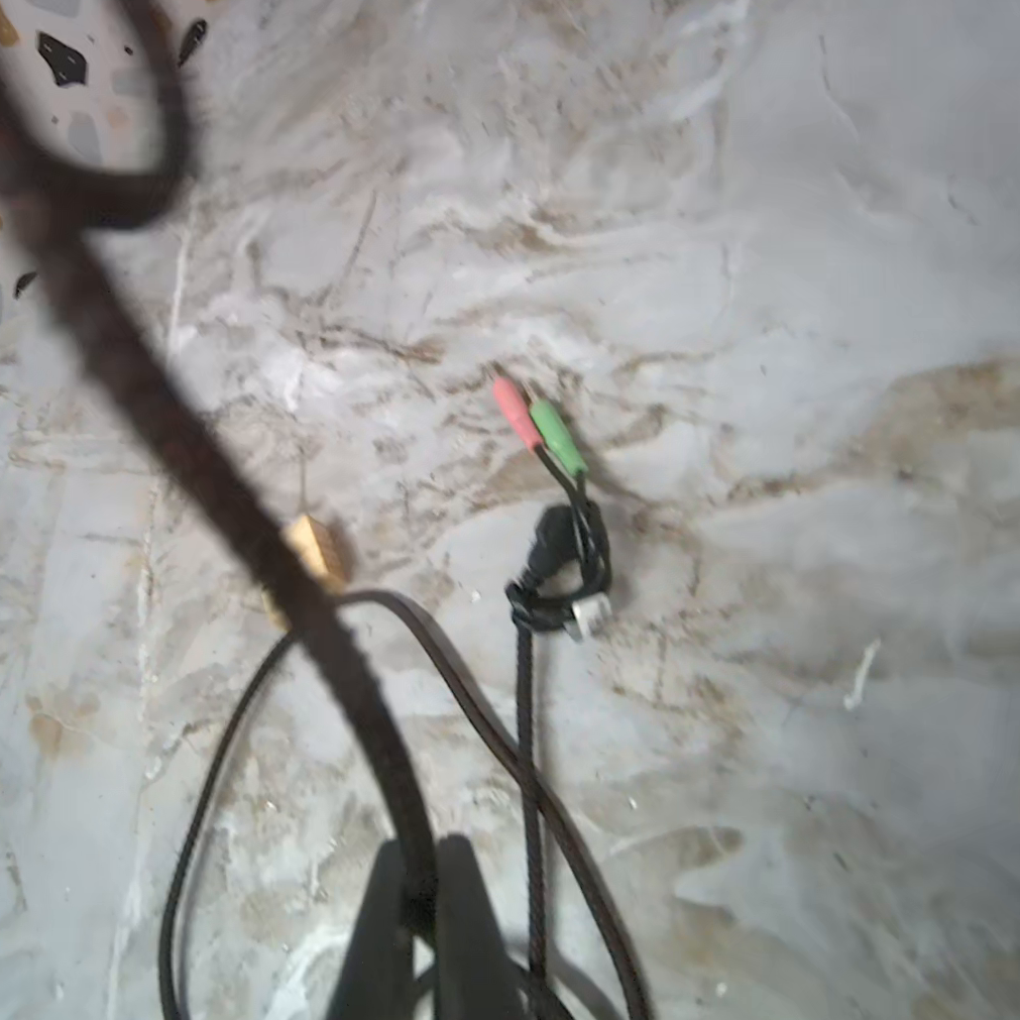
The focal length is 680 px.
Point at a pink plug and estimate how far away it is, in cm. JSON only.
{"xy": [510, 392], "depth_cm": 24.6}
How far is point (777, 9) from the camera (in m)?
0.266
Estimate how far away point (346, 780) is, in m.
0.228
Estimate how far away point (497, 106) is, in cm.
33.2
